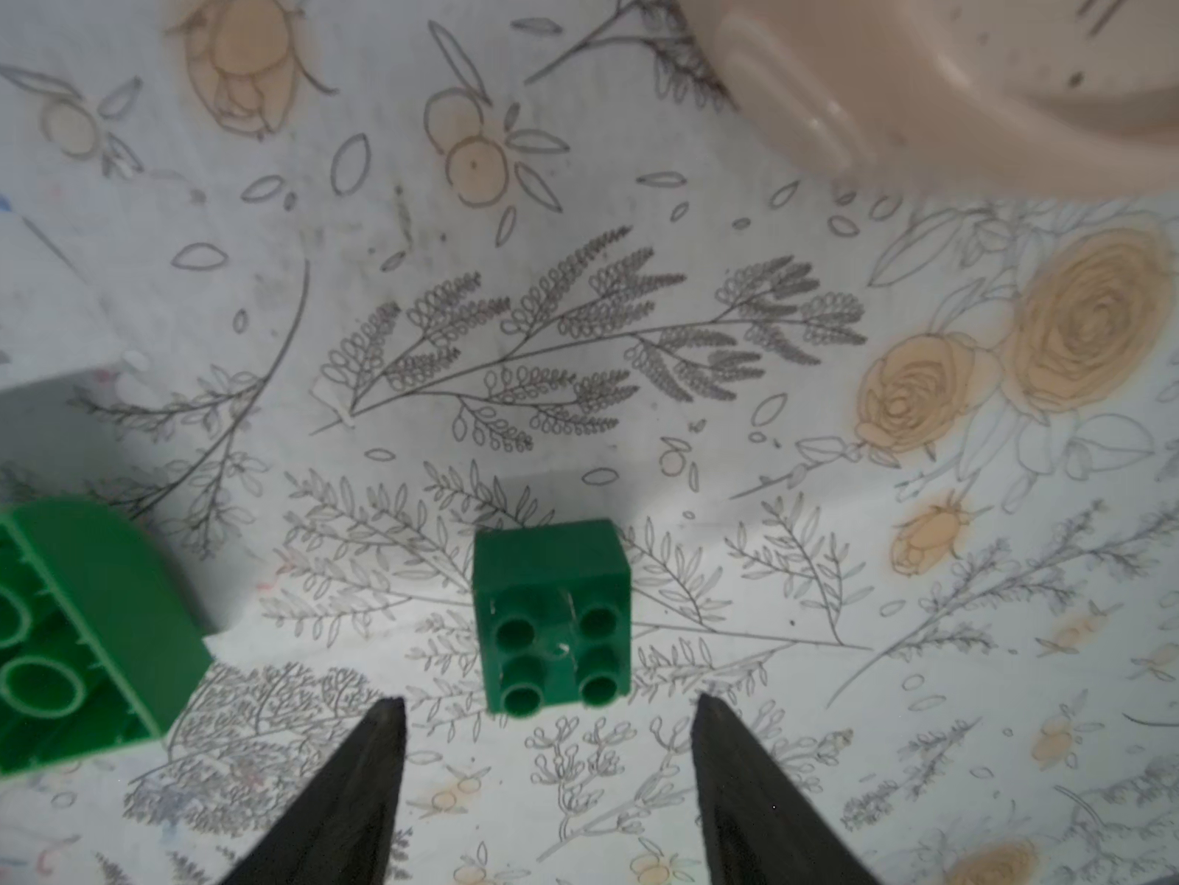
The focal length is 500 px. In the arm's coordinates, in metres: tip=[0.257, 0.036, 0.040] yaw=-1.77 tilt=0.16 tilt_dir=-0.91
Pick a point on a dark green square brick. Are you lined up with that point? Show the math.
Dark green square brick: pixel (553, 618)
Going straight down, the gripper lands at: (547, 690)
Error right in the image ~ 0.001 m
Error up in the image ~ 0.016 m
Image right, in the arm's axes = (cos(yaw), sin(yaw)) = (cos(-1.77), sin(-1.77)) = (-0.198, -0.980)
Image up, in the arm's axes = (-sin(yaw), cos(yaw)) = (0.980, -0.198)
Move = error right * image right + error up * image up = 0.001 * (-0.198, -0.980) + 0.016 * (0.980, -0.198) = (0.015, -0.004) m
New position = tip + move = (0.257, 0.036) + (0.015, -0.004) = (0.272, 0.032) m
Distance to move = sqrt(0.015**2 + (-0.004)**2) = 0.016 m
Lined up (within 0.02 m)? 0.016 < 0.02, so yes
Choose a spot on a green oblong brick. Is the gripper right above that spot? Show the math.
Green oblong brick: pixel (25, 635)
Going straight down, the gripper lands at: (547, 690)
Error right in the image ~ -0.092 m
Error up in the image ~ 0.020 m
Image right, in the arm's axes = (cos(yaw), sin(yaw)) = (cos(-1.77), sin(-1.77)) = (-0.198, -0.980)
Image up, in the arm's axes = (-sin(yaw), cos(yaw)) = (0.980, -0.198)
Move = error right * image right + error up * image up = -0.092 * (-0.198, -0.980) + 0.020 * (0.980, -0.198) = (0.038, 0.086) m
New position = tip + move = (0.257, 0.036) + (0.038, 0.086) = (0.295, 0.122) m
Distance to move = sqrt(0.038**2 + 0.086**2) = 0.094 m
Lined up (within 0.02 m)? 0.094 >= 0.02, so no
